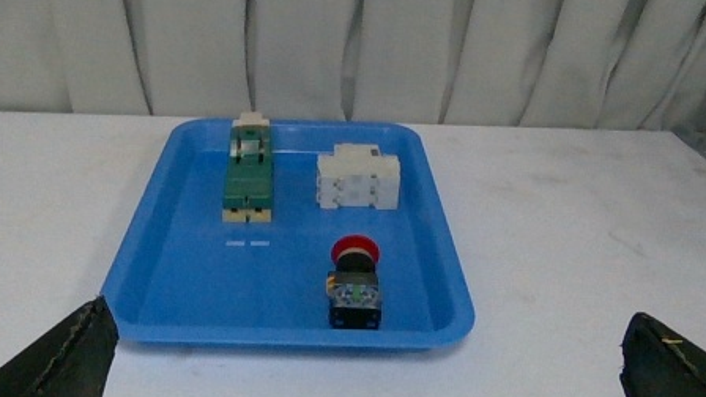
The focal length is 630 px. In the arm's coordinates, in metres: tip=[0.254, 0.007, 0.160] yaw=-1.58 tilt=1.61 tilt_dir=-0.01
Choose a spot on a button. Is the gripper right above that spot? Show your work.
Button: at (352, 279)
Where the gripper would land: below the image
Error right in the image ≈ 0.032 m
Error up in the image ≈ 0.287 m
Image right, in the arm's axes = (cos(yaw), sin(yaw)) = (cos(-1.58), sin(-1.58)) = (-0.009, -1.000)
Image up, in the arm's axes = (-sin(yaw), cos(yaw)) = (1.000, -0.009)
Move = error right · image right + error up · image up = 0.032 · (-0.009, -1.000) + 0.287 · (1.000, -0.009) = (0.287, -0.035) m
Goal = tip + move = (0.254, 0.007) + (0.287, -0.035) = (0.541, -0.028) m
Length of the move = √(0.287² + (-0.035)²) = 0.289 m
Lined up (within 0.02 m)? 0.289 ≥ 0.02, so no
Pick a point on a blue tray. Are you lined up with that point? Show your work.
Blue tray: at (194, 282)
Where the gripper would land: below the image
Error right in the image ≈ -0.089 m
Error up in the image ≈ 0.322 m
Image right, in the arm's axes = (cos(yaw), sin(yaw)) = (cos(-1.58), sin(-1.58)) = (-0.009, -1.000)
Image up, in the arm's axes = (-sin(yaw), cos(yaw)) = (1.000, -0.009)
Move = error right · image right + error up · image up = -0.089 · (-0.009, -1.000) + 0.322 · (1.000, -0.009) = (0.323, 0.086) m
Goal = tip + move = (0.254, 0.007) + (0.323, 0.086) = (0.577, 0.093) m
Length of the move = √(0.323² + 0.086²) = 0.334 m
Lined up (within 0.02 m)? 0.334 ≥ 0.02, so no
